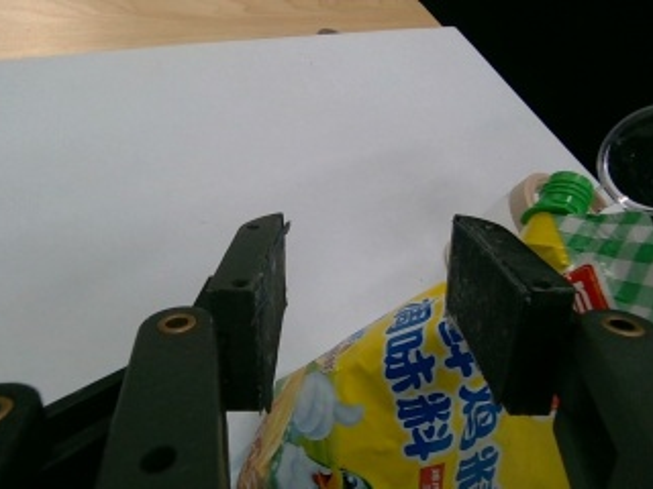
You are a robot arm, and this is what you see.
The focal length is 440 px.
1. The pouch located at (423, 406) and the spot at (566, 331): which one is nearer to the camera?
The spot at (566, 331).
2. how far the green cap located at (566, 190) from the pouch located at (423, 406)
[metres]
0.089 meters.
3. Please give distance of the spot at (527, 180) from the spot at (566, 331). [metres]
0.277 meters.
4. Roughly how far is the spot at (445, 157) from the spot at (203, 27) in the actual scene, in metres?
0.274 meters.
5. nearer the camera? the green cap located at (566, 190) or the spot at (203, 27)
The green cap located at (566, 190).
6. Please determine how far apart the spot at (549, 180) and the spot at (123, 102) are. [metres]
0.288 meters.
